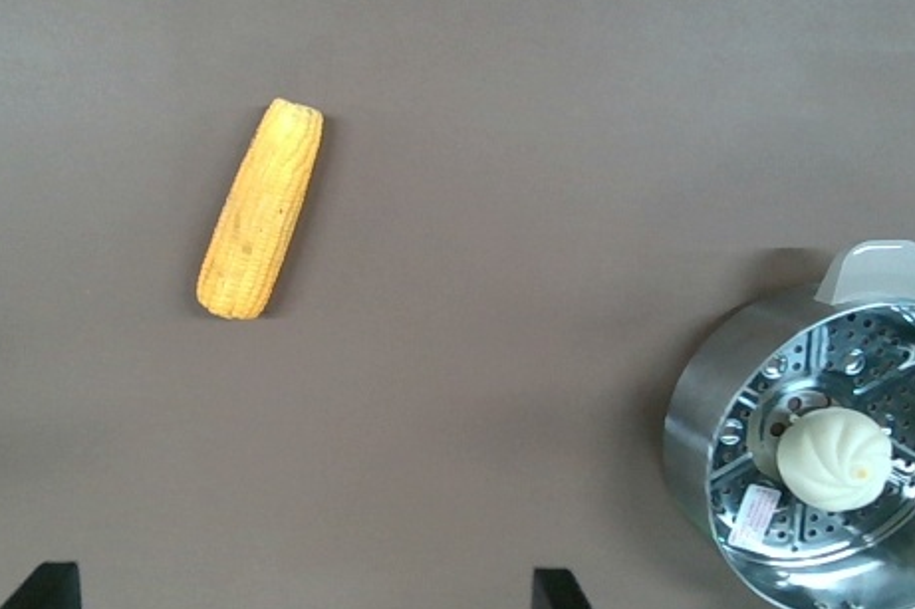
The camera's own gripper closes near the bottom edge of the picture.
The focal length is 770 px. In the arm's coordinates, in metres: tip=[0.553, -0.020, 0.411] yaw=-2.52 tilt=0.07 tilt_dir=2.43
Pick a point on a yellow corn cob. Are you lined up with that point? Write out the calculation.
Yellow corn cob: at (268, 189)
Going straight down, the gripper lands at: (335, 287)
Gap right in the picture ≈ -0.043 m
Gap up in the picture ≈ 0.074 m
Picture right, in the arm's axes = (cos(yaw), sin(yaw)) = (cos(-2.52), sin(-2.52)) = (-0.813, -0.582)
Picture up, in the arm's axes = (-sin(yaw), cos(yaw)) = (0.582, -0.813)
Move = gap right × picture right + gap up × picture up = -0.043 × (-0.813, -0.582) + 0.074 × (0.582, -0.813) = (0.078, -0.035) m
Target = tip + move = (0.553, -0.020) + (0.078, -0.035) = (0.631, -0.055) m
Distance to move = √(0.078² + (-0.035)²) = 0.085 m
Lined up (within 0.02 m)? 0.085 ≥ 0.02, so no
